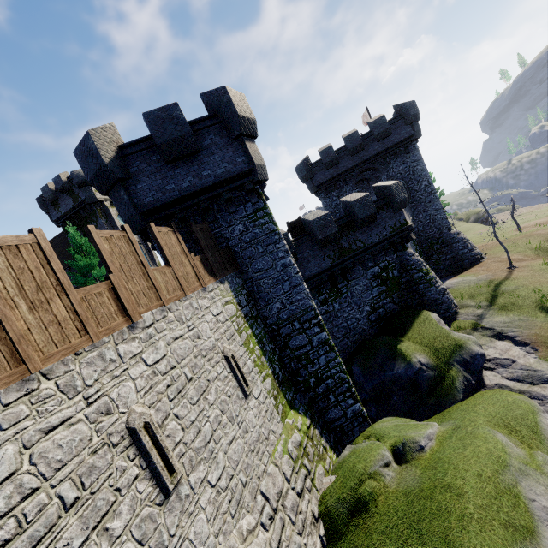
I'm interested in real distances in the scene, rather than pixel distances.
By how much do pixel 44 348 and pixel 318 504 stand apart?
898 cm

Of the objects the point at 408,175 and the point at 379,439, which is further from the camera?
the point at 408,175

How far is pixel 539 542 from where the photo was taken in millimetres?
5965

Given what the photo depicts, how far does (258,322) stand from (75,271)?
32793 mm

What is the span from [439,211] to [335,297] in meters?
15.8

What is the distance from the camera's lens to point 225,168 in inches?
432

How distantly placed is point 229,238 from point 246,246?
777mm

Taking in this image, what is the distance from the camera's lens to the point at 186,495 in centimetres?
529

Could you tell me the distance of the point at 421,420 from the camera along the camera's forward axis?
13258 mm

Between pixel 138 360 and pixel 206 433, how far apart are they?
7.97ft

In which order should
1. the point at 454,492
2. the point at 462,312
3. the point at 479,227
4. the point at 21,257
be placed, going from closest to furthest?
the point at 21,257
the point at 454,492
the point at 462,312
the point at 479,227

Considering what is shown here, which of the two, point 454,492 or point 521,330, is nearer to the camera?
point 454,492

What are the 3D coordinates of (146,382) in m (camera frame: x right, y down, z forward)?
(-2.56, 2.18, 5.51)

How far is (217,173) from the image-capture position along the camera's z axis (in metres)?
10.9

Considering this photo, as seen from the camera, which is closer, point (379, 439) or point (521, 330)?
point (379, 439)

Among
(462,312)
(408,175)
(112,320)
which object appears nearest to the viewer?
(112,320)

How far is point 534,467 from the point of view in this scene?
7746mm

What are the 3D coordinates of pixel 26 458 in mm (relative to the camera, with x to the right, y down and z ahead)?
(-3182, 2369, 3518)

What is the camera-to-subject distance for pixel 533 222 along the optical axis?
4012cm

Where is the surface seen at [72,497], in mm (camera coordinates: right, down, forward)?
(-2776, 3070, 3771)

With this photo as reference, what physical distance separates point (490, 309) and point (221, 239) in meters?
17.1

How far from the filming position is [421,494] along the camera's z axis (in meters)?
7.52

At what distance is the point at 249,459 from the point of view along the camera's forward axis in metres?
7.33
